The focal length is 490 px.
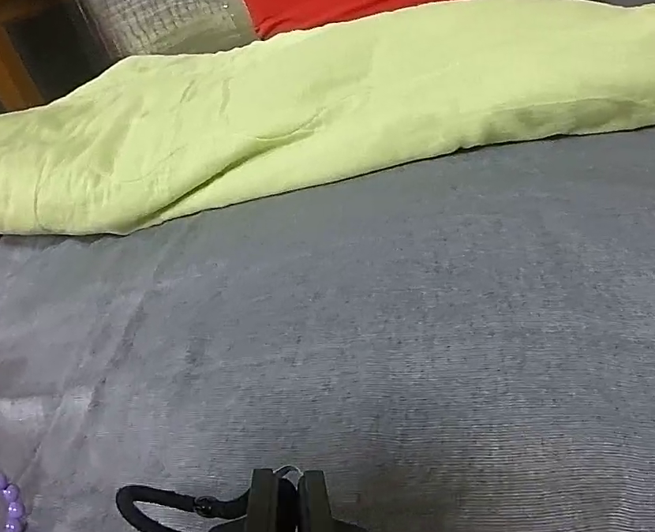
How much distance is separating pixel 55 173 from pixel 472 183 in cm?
39.2

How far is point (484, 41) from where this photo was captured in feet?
1.190

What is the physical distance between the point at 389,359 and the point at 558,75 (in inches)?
10.55

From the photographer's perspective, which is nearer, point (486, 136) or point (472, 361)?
point (472, 361)

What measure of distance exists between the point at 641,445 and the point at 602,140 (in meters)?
0.273

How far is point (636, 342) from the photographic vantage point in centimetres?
18.6

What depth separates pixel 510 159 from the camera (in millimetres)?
343

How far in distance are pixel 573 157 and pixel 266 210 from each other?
0.243 metres

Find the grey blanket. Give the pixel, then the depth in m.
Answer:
(431, 352), 0.216 m

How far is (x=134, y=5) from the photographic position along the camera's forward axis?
89.5 cm

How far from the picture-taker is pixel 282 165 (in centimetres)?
40.2

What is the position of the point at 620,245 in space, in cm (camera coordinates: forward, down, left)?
(23.9, -1.9, -16.5)

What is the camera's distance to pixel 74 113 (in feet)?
1.857

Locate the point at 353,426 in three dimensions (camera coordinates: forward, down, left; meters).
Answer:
(0.194, 0.066, -0.012)

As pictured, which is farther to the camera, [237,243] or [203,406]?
[237,243]

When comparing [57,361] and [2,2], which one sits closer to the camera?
[57,361]

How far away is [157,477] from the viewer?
0.654 ft

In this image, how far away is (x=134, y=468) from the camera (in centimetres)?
20.8
